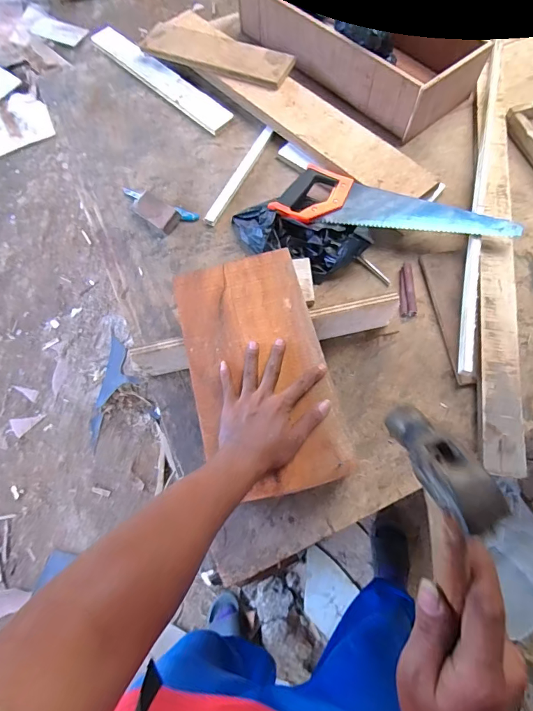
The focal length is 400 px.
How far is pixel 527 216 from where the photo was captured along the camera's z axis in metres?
0.79

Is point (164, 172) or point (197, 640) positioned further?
point (164, 172)

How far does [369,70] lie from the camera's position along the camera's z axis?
0.82 m

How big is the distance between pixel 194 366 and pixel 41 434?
120.3 cm

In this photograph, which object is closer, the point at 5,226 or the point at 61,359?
the point at 61,359

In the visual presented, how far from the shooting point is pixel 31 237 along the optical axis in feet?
6.34

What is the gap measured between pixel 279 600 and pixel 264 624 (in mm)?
78

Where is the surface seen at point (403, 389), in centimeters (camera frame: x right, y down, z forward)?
(22.8, 5.6, 66.6)

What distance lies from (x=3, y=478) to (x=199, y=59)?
1.47 metres

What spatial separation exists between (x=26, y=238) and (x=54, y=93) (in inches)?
46.24

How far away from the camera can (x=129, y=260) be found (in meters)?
0.78

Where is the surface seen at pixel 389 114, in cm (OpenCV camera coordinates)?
(26.3, -51.3, 85.4)

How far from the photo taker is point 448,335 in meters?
0.69

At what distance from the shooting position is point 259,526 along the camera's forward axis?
23.35 inches

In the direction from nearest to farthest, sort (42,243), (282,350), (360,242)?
(282,350) < (360,242) < (42,243)

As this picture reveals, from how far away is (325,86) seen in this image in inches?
38.64

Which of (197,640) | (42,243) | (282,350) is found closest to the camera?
(282,350)

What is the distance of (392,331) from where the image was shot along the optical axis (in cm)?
70.6

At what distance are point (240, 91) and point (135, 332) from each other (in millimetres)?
606

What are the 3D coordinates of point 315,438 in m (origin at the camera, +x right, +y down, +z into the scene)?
(0.065, 0.109, 0.526)

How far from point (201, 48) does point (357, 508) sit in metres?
1.05

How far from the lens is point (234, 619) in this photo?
3.963 feet

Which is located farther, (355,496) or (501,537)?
(501,537)
